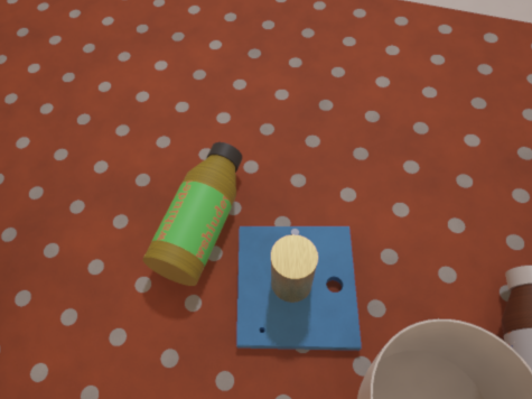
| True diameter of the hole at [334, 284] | 1.3 centimetres |
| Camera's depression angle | 62 degrees |
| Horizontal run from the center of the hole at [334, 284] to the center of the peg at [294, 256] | 3.4 centimetres |
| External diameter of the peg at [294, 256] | 3.3 centimetres |
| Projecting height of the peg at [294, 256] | 5.6 centimetres |
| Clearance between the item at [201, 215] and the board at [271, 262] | 1.4 centimetres |
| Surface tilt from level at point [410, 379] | 0 degrees |
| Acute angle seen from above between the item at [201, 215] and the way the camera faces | 21 degrees |
